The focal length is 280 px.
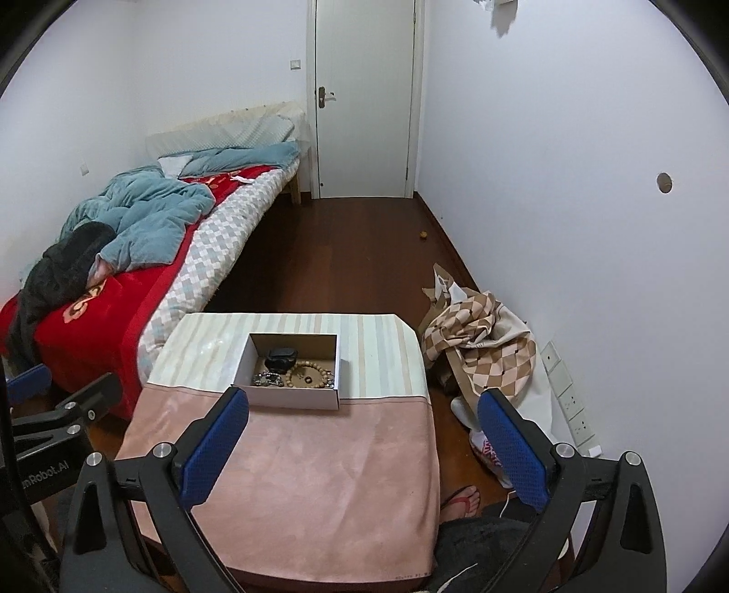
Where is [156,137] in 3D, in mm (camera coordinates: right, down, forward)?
(-1859, -1553, 1659)

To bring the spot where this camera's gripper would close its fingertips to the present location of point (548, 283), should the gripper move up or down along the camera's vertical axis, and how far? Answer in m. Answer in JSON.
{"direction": "up", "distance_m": 0.122}

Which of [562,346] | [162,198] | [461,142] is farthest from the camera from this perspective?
[461,142]

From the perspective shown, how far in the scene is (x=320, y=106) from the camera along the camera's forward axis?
1.787m

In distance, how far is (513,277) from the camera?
3.188 feet

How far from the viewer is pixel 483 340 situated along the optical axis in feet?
2.810

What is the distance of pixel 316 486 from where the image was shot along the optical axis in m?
0.360

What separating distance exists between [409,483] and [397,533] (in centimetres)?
8.5

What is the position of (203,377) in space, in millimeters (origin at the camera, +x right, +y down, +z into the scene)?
(-321, 135, 493)

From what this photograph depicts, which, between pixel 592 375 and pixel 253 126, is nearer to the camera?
pixel 592 375

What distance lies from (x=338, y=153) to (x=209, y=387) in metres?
2.175

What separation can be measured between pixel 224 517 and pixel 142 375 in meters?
0.394

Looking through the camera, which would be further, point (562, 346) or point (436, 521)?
point (562, 346)

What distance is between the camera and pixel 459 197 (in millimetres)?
1446

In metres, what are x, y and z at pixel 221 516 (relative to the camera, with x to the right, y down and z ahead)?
(-0.214, 0.313, 0.301)

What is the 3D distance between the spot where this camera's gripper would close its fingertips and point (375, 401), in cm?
36.8

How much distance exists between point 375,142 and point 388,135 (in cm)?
12.3

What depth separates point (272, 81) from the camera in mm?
1580

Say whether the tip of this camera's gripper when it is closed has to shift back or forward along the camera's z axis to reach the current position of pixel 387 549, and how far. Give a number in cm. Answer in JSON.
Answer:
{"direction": "forward", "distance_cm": 15.6}

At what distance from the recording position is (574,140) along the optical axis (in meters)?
0.511

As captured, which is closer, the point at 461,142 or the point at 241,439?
the point at 241,439

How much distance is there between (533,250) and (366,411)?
0.787 m

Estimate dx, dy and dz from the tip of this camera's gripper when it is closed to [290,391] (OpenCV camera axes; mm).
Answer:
(-113, 90, 288)

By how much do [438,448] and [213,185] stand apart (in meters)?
1.702

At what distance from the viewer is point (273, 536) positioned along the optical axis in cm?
29.1

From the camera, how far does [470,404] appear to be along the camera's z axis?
712 millimetres

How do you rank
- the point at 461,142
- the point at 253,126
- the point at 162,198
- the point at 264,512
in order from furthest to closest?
the point at 253,126, the point at 461,142, the point at 162,198, the point at 264,512
